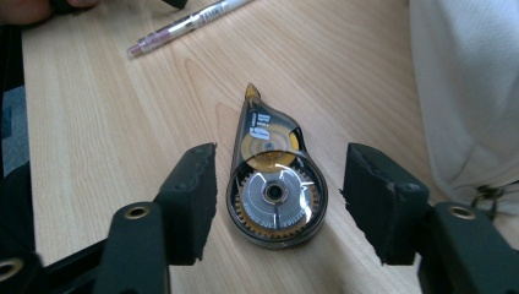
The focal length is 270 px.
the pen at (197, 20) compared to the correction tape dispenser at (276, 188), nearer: correction tape dispenser
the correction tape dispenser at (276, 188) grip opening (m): 0.046
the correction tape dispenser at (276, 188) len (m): 0.069
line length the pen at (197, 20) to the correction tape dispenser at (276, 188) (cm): 17.3
